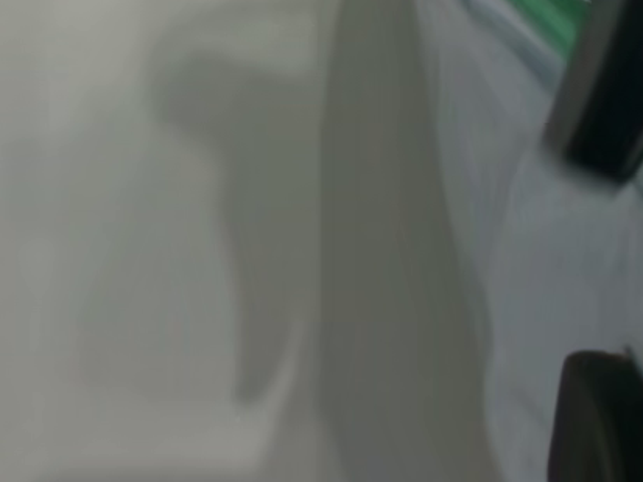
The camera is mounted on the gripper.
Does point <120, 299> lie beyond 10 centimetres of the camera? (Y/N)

Y

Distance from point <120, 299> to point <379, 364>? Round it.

8 centimetres

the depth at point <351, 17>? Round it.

32 centimetres

